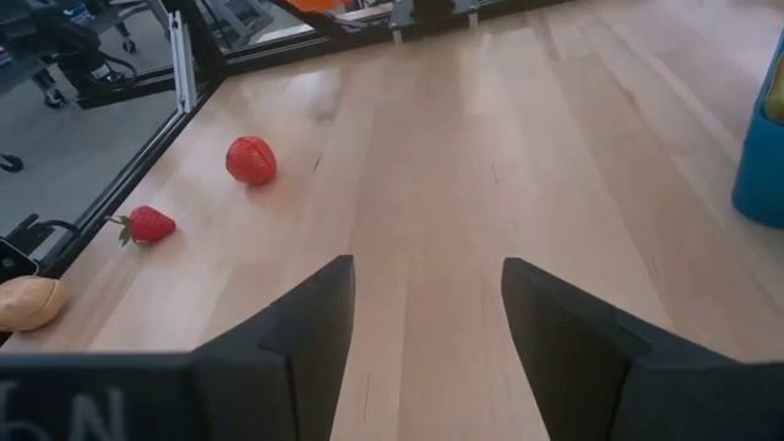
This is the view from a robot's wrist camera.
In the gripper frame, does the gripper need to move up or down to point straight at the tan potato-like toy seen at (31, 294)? Down
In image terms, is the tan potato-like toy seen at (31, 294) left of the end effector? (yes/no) Yes
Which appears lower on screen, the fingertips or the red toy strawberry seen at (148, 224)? The fingertips
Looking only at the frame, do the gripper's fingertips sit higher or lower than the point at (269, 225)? Lower
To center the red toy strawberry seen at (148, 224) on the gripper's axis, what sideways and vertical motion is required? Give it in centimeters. Left: 22.8 cm, down: 7.3 cm
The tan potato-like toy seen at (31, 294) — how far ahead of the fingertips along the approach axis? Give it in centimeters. Approximately 16.7 cm
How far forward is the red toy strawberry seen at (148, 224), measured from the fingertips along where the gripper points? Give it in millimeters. Approximately 234 mm
